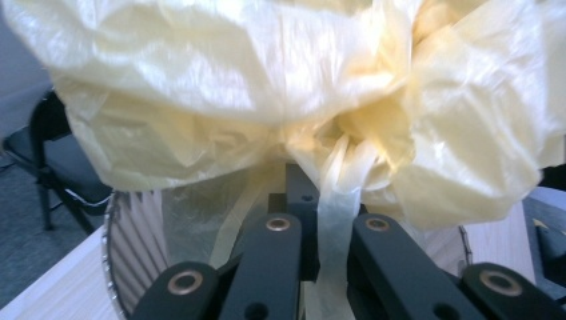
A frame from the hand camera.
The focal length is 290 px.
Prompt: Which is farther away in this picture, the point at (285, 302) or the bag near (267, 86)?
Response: the bag near (267, 86)

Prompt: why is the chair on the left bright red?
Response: it's not red, it's black

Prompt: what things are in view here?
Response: a crumpled plastic bag, a round ribbed container, a table, a chair and a gripper

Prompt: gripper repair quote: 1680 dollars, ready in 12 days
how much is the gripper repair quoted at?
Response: 1680 dollars

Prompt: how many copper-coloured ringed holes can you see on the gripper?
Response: there are four of them.

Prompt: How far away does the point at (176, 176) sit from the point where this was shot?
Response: 10.0 cm

